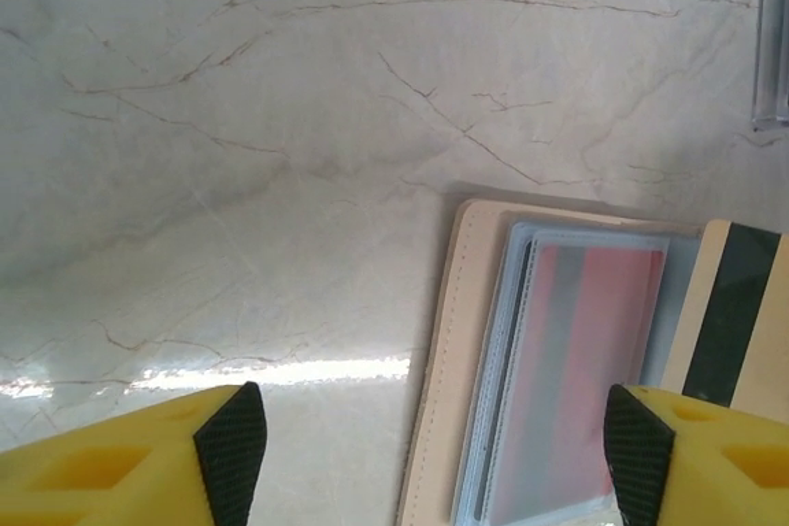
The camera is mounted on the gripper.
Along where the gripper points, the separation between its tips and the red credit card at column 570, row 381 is 6 cm.
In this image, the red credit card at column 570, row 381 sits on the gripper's right.
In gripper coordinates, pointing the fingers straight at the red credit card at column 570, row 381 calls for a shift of 4 cm right and 5 cm down.
